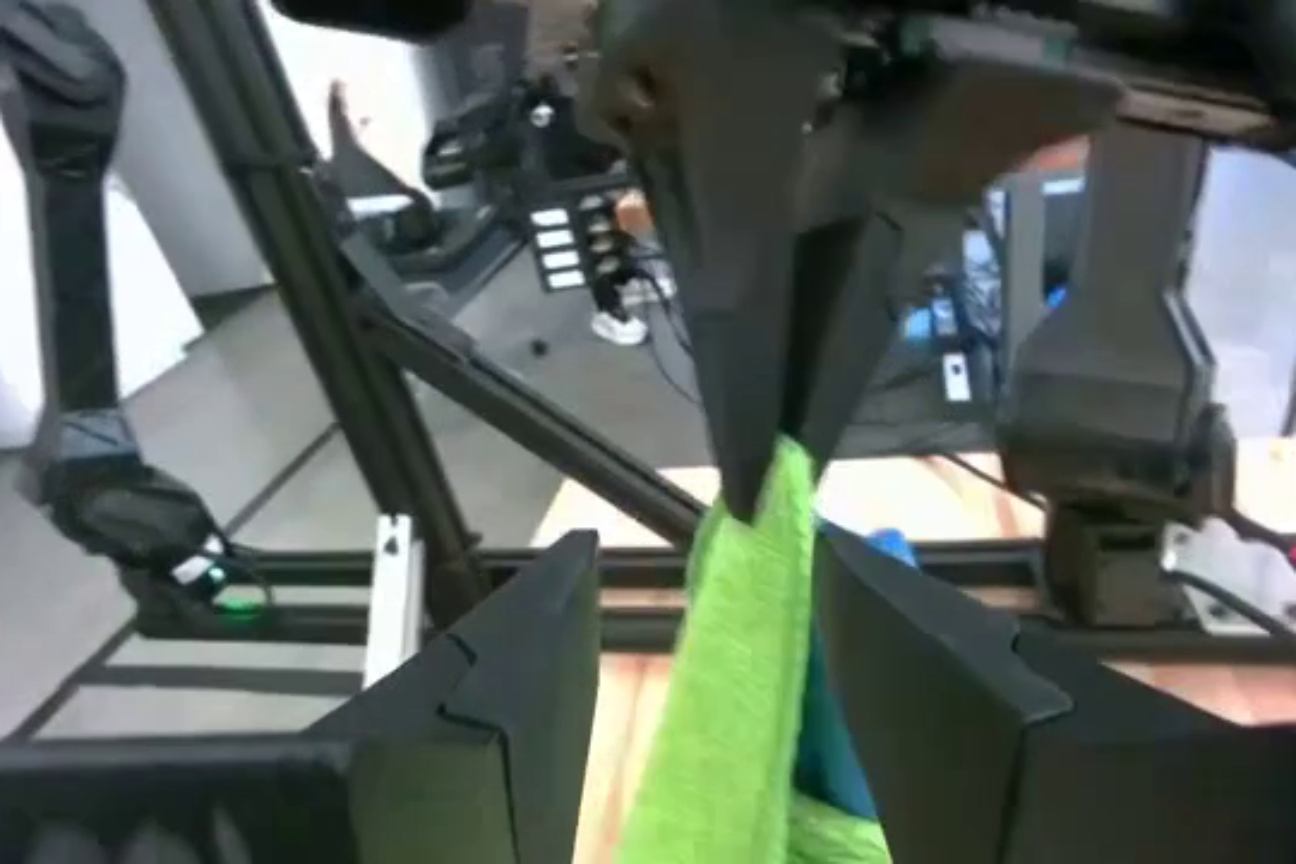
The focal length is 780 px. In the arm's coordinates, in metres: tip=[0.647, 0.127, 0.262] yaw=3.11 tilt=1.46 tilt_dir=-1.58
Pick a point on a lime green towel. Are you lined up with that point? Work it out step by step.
Lime green towel: pixel (721, 814)
Where the gripper would land if lowered vertically: (750, 677)
Gap right in the image ≈ -0.008 m
Gap up in the image ≈ -0.014 m
Image right, in the arm's axes = (cos(yaw), sin(yaw)) = (cos(3.11), sin(3.11)) = (-1.000, 0.032)
Image up, in the arm's axes = (-sin(yaw), cos(yaw)) = (-0.032, -1.000)
Move = gap right × image right + gap up × image up = -0.008 × (-1.000, 0.032) + (-0.014) × (-0.032, -1.000) = (0.008, 0.014) m
Goal = tip + move = (0.647, 0.127) + (0.008, 0.014) = (0.655, 0.141) m
Distance to move = √(0.008² + 0.014²) = 0.016 m
Lined up (within 0.02 m)? 0.016 < 0.02, so yes
